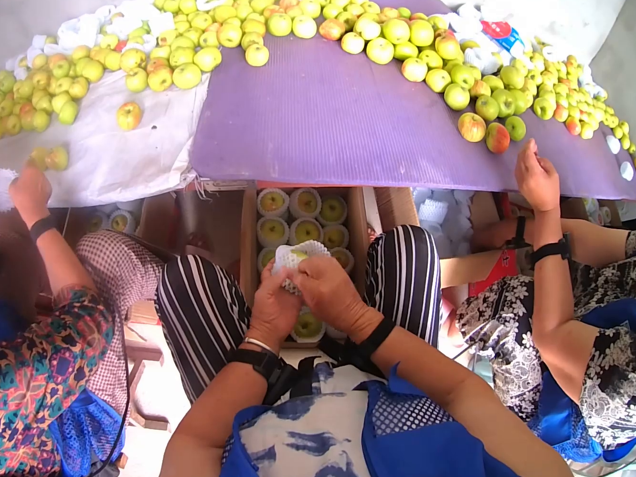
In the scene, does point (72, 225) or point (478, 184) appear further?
point (72, 225)

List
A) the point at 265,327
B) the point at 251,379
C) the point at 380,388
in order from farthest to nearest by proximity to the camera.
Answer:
the point at 265,327
the point at 251,379
the point at 380,388

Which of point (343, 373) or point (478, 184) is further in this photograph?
point (478, 184)

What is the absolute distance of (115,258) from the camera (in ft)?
1.305

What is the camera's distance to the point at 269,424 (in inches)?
10.84

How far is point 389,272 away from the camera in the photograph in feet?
1.487

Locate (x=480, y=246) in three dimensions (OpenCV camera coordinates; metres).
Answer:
(0.473, 0.029, 0.755)

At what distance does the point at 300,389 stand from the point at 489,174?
543mm

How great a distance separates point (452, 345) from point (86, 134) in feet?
3.907

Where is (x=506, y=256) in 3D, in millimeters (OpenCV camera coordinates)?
(560, 58, 730)

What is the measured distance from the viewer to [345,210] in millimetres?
818

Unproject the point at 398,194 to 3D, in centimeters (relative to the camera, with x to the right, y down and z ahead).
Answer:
(21.6, -11.3, 75.0)

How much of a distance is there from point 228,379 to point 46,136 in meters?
0.791

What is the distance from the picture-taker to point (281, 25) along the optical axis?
59.7 centimetres

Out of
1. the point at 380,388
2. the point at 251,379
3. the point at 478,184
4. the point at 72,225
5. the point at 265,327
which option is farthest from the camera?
the point at 72,225

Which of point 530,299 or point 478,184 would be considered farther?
point 478,184

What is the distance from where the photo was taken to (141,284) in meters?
0.483

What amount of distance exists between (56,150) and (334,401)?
723 mm

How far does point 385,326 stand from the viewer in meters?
0.434

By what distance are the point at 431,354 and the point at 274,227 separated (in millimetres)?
500

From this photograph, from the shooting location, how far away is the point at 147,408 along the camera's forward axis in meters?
0.697

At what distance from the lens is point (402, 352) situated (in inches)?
14.21

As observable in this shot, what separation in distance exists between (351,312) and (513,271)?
61.4 cm
